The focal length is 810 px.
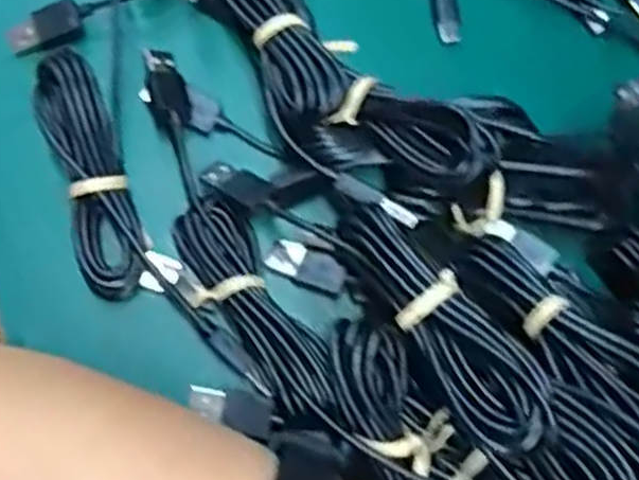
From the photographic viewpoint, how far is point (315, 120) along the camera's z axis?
0.286m

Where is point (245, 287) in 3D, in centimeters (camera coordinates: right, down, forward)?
(-2.6, 1.6, 28.6)

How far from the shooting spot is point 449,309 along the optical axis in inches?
10.43

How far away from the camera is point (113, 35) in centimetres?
31.7

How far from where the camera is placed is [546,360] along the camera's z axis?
0.275m

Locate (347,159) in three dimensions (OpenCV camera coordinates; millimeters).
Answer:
(10, -31, 304)

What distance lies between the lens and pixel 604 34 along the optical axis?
0.341m

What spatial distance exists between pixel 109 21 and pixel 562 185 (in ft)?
0.611

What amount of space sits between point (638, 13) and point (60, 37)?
238 millimetres

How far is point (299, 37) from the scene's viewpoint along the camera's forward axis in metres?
0.292

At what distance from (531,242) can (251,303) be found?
108 millimetres

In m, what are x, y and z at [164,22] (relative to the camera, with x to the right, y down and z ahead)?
(-0.064, -0.090, 0.323)

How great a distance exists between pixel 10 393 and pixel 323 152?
0.136 metres

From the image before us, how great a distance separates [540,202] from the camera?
1.030 ft

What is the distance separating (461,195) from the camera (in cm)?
30.9

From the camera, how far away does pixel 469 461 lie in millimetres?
279

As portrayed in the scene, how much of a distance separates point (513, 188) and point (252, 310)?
0.355 ft
